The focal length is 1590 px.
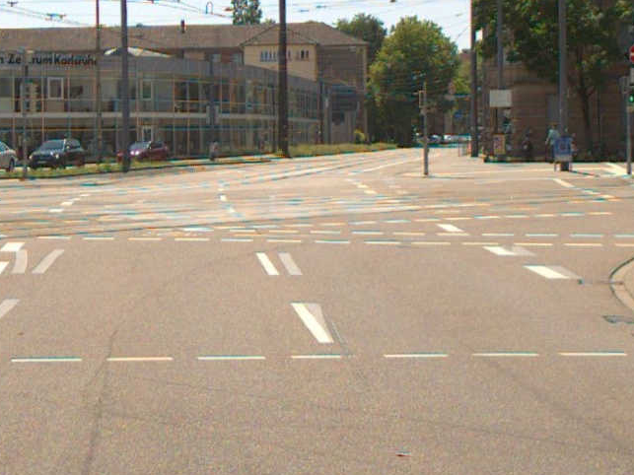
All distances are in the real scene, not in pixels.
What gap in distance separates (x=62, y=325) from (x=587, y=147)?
69201 millimetres

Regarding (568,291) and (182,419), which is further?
(568,291)

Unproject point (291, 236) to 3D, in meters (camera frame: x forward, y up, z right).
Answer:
(24.51, 0.02, -0.39)

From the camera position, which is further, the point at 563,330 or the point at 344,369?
the point at 563,330

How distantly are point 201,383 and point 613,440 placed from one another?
2966 millimetres

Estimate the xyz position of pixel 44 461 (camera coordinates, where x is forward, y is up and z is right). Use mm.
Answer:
(7824, -1056, -1339)

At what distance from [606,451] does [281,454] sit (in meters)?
1.69

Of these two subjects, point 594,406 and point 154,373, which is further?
point 154,373

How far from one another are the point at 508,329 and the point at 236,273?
212 inches

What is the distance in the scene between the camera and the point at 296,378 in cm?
1084

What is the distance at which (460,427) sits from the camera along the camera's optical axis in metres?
9.05

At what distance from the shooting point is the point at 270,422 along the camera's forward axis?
9.14 m

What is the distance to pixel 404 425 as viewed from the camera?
29.3 ft

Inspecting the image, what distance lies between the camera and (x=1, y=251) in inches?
838

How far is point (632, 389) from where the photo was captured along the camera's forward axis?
10675 millimetres

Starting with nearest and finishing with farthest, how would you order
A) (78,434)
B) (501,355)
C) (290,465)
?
(290,465) < (78,434) < (501,355)

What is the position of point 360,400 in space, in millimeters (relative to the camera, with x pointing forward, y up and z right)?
(9845, -946, 255)

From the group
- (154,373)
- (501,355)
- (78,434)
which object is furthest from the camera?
(501,355)

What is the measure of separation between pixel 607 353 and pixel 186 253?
9.68m

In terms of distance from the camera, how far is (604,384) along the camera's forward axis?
10789 mm

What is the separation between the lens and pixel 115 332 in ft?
43.5

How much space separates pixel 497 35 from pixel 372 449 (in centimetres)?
6952

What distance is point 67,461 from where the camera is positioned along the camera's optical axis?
7.85 m
